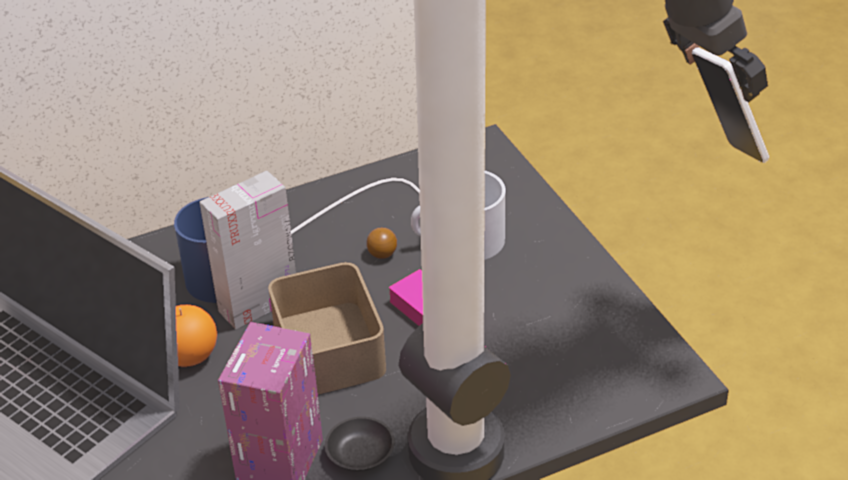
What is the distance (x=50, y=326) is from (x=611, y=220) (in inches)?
63.88

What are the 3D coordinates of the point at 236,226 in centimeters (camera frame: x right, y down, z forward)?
(-21.9, -1.6, 169.6)

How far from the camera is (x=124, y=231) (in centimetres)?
220.7

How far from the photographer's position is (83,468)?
1611 mm

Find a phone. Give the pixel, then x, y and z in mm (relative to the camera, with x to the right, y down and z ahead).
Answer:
(730, 105), at (336, -148, 1593)

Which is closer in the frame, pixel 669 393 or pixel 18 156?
pixel 669 393

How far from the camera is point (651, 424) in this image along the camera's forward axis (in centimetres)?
166.0

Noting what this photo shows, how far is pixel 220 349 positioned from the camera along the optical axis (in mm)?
1763

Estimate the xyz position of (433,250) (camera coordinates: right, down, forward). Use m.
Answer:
(0.009, 0.010, 1.398)

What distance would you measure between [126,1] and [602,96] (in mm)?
1732

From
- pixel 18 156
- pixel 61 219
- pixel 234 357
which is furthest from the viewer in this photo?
pixel 18 156

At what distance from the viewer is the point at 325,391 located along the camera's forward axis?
1.701 metres

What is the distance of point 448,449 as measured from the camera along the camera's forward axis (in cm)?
157.6

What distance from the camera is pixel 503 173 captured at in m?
2.004

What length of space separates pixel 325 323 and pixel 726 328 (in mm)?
1314

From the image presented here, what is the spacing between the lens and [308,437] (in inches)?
62.67

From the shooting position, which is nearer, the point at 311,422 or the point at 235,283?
the point at 311,422

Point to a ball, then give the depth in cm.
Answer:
(381,243), 185.1 cm

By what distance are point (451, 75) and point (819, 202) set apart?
2.084 metres
